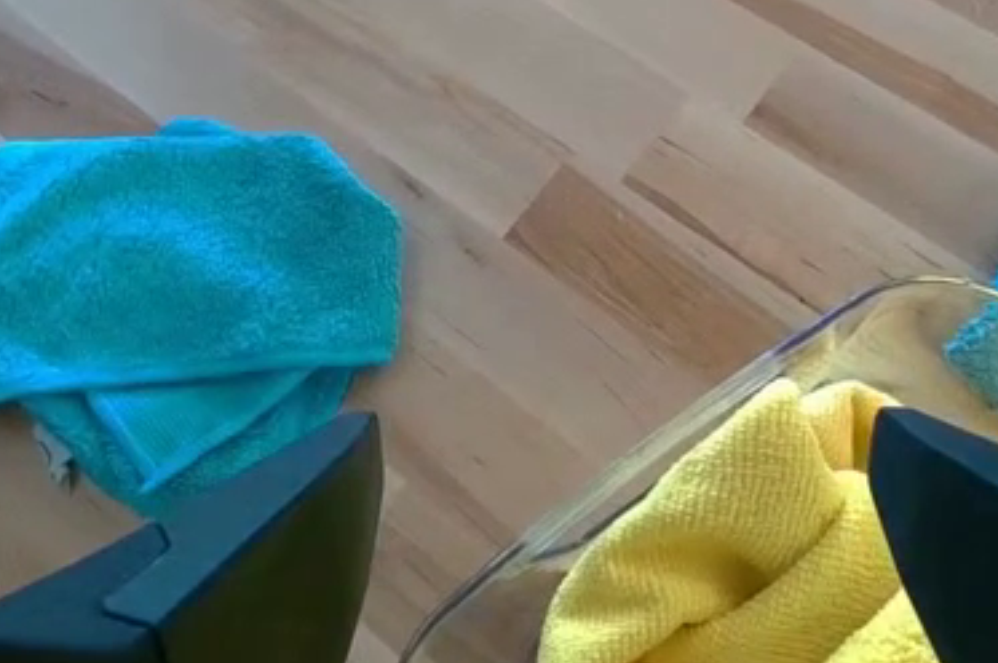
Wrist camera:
Prompt: If this picture were projected onto a translucent screen, which side would the teal towel at [151, 274] be on for someone watching from behind it: right or left?
Response: Right

Prompt: If something struck the teal towel at [151, 274] on its left as seen in the photo, would the teal towel at [151, 274] move toward the edge or the middle of the frame?
Response: The middle

